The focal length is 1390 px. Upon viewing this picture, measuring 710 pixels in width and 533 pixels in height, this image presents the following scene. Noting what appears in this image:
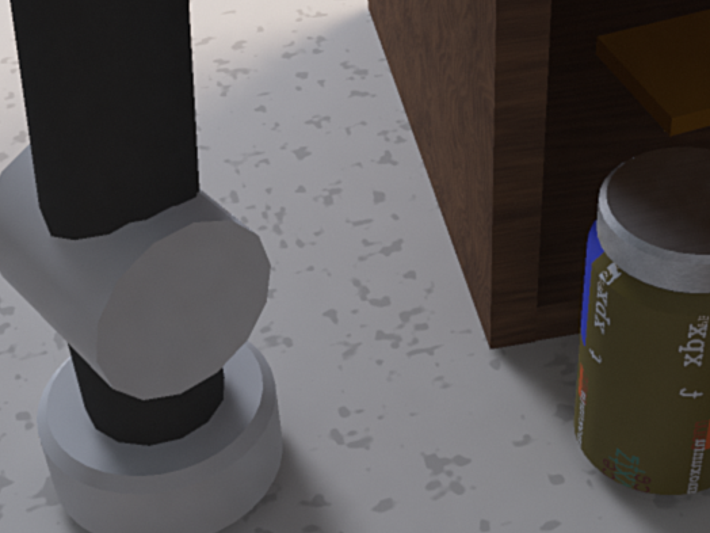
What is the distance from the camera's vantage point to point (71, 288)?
0.397 m

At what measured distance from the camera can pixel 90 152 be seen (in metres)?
0.378

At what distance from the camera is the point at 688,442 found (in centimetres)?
44.4

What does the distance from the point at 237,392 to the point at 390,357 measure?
3.09 inches

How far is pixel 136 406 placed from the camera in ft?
1.442

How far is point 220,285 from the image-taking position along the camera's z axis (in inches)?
16.26

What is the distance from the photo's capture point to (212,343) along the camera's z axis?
1.390ft

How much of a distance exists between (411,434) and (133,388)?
0.400ft

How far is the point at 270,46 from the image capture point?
0.691 meters

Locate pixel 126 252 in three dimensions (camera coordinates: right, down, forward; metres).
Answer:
(-0.063, -0.004, 0.389)

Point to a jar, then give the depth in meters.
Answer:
(676, 318), 0.408 meters

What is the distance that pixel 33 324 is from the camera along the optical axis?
0.549 m

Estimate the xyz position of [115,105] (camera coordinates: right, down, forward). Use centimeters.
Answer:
(-6.3, -4.3, 37.0)

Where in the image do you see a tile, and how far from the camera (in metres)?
(702, 69), 0.610 metres

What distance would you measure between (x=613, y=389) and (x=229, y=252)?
0.131m
